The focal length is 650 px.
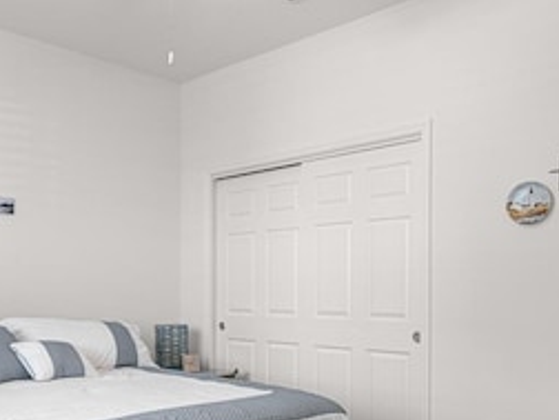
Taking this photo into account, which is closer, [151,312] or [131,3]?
[131,3]

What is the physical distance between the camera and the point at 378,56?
12.6 ft

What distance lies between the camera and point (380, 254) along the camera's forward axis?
377 cm

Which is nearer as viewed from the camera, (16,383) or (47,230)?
(16,383)

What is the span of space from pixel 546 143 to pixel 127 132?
273cm

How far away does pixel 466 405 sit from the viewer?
3.30 m

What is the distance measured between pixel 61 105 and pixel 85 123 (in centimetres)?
20

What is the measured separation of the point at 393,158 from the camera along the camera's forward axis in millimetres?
3774

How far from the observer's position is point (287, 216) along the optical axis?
14.0 ft

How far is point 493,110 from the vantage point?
3.38m

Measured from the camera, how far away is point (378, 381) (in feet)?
12.2

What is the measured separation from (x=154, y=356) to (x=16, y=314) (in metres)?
1.06

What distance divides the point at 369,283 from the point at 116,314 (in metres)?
1.77

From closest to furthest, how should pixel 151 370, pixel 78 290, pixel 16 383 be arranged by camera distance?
1. pixel 16 383
2. pixel 151 370
3. pixel 78 290

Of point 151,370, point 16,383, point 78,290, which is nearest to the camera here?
point 16,383

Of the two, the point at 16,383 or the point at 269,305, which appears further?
the point at 269,305

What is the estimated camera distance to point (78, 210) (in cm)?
425

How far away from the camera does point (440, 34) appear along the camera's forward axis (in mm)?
3601

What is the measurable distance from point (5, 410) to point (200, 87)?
3.13 m

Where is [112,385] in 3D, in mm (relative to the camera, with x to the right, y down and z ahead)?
(-769, 803, 2839)

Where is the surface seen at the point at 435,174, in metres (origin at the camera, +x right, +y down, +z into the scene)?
(0.80, -0.16, 3.54)

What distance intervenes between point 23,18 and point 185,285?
6.85ft

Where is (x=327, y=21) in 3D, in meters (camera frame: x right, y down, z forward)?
(0.25, -1.06, 3.97)
